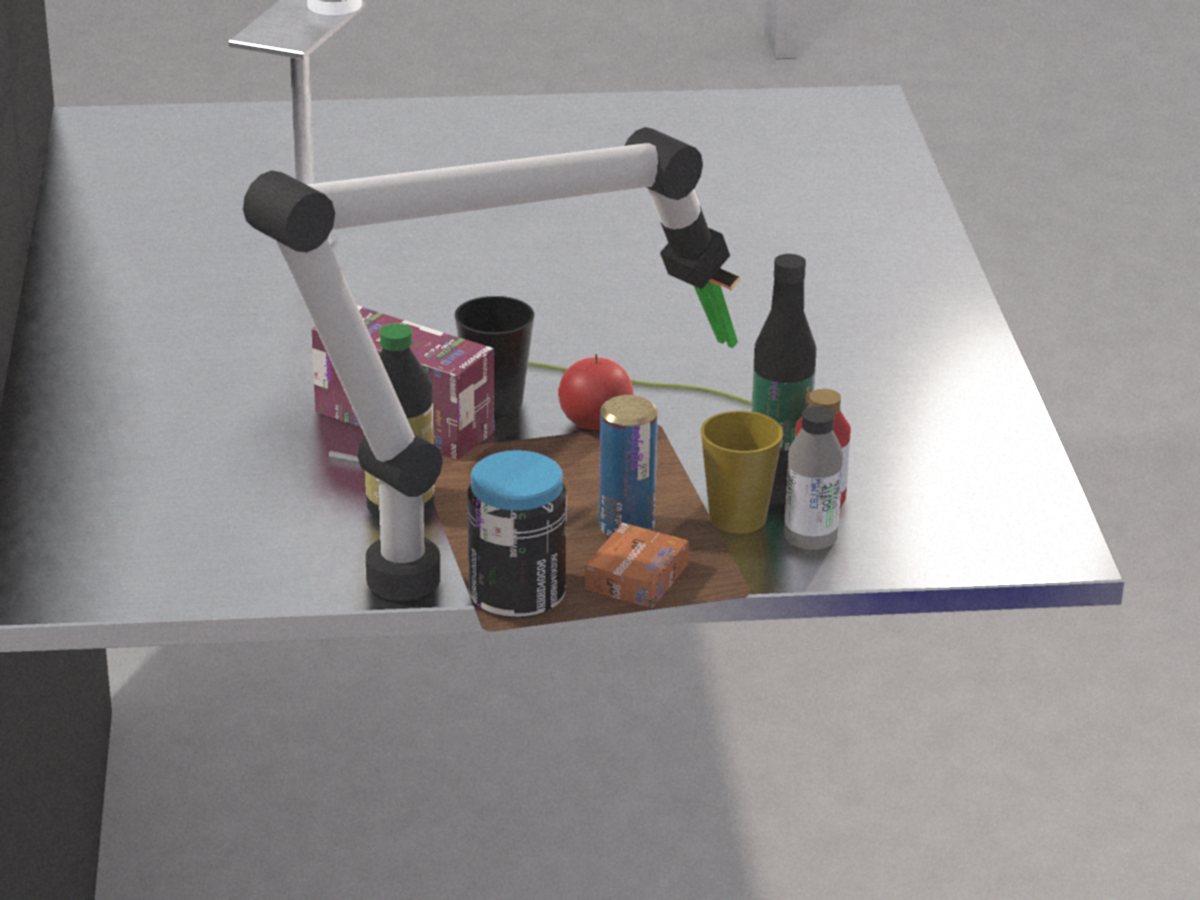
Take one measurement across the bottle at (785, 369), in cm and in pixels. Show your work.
True size ≈ 5.9 cm
Edges: (753, 367), (815, 371)
Apparent size = √((815 − 753)² + (371 − 367)²) = 62 px
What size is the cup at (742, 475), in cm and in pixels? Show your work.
True size ≈ 11.6 cm
Edges: (742, 411), (742, 532)
Apparent size = 532 − 411 = 121 px
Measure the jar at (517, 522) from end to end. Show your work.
True size ≈ 15.0 cm
Edges: (517, 451), (517, 617)
Apparent size = 617 − 451 = 166 px
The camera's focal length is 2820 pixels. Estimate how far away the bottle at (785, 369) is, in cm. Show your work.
Distance from the camera = focal length × true size ÷ apparent size = 2820 × 5.9 ÷ 62 = 268.4 cm
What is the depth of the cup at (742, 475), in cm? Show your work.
Distance from the camera = focal length × true size ÷ apparent size = 2820 × 11.6 ÷ 121 = 270.3 cm
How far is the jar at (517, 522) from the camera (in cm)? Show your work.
Distance from the camera = focal length × true size ÷ apparent size = 2820 × 15.0 ÷ 166 = 254.8 cm
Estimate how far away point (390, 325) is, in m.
2.626
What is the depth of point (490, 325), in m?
2.878
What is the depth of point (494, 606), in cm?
254.4
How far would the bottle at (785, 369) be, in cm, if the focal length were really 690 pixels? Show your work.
Distance from the camera = focal length × true size ÷ apparent size = 690 × 5.9 ÷ 62 = 65.7 cm
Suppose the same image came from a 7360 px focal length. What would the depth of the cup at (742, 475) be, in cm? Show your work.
Distance from the camera = focal length × true size ÷ apparent size = 7360 × 11.6 ÷ 121 = 705.6 cm
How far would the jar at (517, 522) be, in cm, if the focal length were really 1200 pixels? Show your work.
Distance from the camera = focal length × true size ÷ apparent size = 1200 × 15.0 ÷ 166 = 108.4 cm
